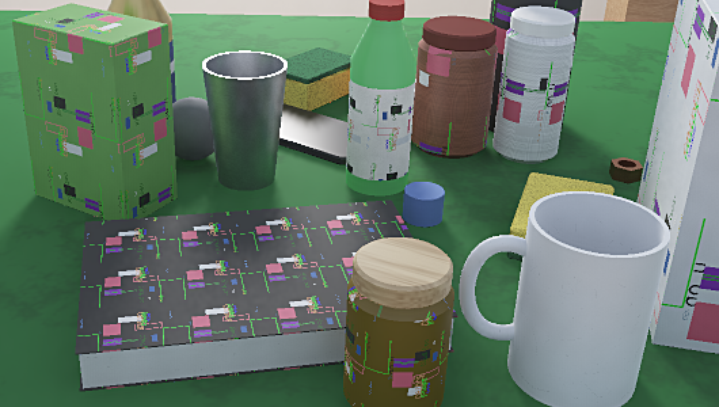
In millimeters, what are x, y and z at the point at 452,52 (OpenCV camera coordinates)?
(85, -138, 814)

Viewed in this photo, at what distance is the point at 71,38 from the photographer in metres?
0.66

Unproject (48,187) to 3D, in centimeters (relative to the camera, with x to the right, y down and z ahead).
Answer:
(-26.5, -1.3, 74.8)

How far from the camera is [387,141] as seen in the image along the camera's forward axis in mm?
764

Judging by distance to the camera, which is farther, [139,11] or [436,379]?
[139,11]

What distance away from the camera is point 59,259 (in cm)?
67.1

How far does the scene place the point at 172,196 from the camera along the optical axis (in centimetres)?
76.0

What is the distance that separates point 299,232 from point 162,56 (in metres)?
0.18

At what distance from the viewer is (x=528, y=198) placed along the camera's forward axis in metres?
0.73

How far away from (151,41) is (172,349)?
0.26m

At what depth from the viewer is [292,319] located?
56.8 cm

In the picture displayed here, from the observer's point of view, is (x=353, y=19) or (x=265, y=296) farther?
(x=353, y=19)

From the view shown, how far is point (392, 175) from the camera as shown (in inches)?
30.79

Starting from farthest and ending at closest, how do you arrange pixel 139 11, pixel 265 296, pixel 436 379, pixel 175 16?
pixel 175 16
pixel 139 11
pixel 265 296
pixel 436 379

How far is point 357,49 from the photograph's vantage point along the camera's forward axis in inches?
29.45

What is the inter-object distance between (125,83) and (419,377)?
1.073 feet

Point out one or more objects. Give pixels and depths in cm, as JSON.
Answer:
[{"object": "box", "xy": [98, 110], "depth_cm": 67.9}, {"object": "jar", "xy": [398, 330], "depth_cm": 49.0}, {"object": "bottle", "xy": [380, 102], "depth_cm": 74.7}]

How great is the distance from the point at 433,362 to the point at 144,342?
0.18 meters
